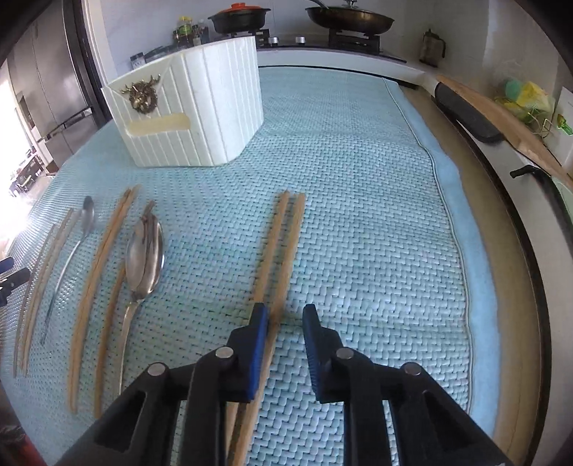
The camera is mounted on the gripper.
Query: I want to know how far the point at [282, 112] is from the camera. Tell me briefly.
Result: Looks like 30.0 cm.
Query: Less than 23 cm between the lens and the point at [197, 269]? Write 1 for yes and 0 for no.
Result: 1
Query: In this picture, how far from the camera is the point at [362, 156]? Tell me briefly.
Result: Estimated at 22.2 cm.
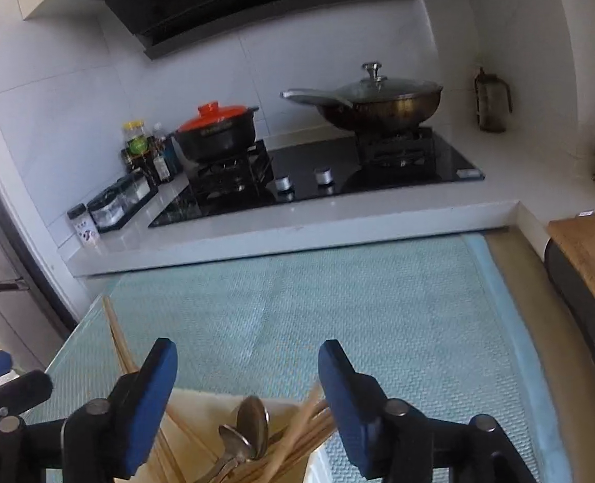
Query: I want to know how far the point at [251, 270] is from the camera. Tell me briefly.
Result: Looks like 55.8 cm.
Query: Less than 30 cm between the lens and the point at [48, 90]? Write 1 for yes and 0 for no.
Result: 0
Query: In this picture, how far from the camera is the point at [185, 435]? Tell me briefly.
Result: Estimated at 22.1 cm.
